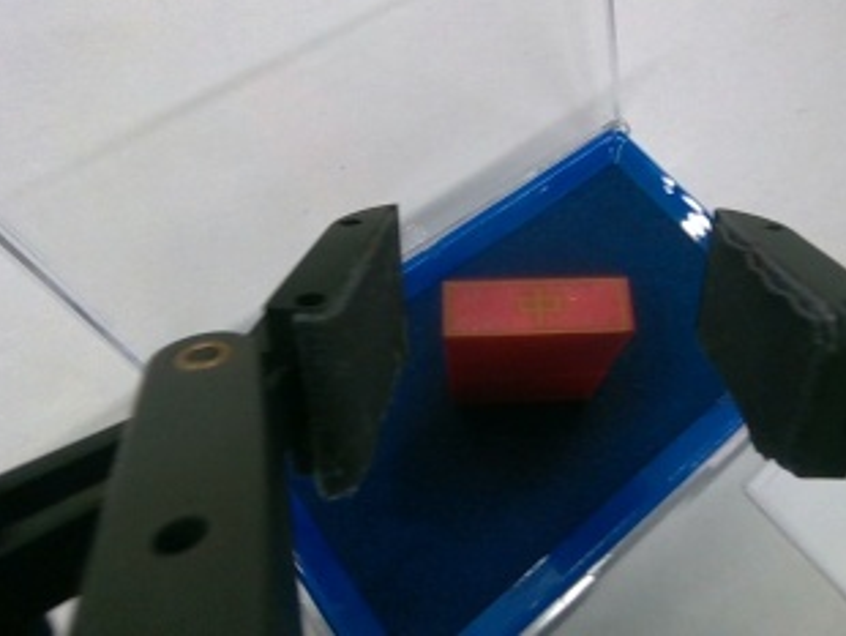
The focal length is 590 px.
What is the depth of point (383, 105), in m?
0.19
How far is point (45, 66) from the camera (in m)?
0.19
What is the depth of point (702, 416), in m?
0.14
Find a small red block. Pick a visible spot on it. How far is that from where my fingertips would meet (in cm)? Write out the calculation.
Where the fingertips would meet: pixel (539, 283), depth ≈ 10.8 cm
Small red block: pixel (538, 337), depth ≈ 10.0 cm
Forward = object depth − fingertip depth = 10.0 − 10.8 = -0.8 cm
Right of the fingertips ≈ 0.0 cm
Down from the fingertips ≈ 0.9 cm
Straight-line distance = √(forward² + right² + down²) = √((-0.8)² + 0.0² + 0.9²) = 1.2 cm
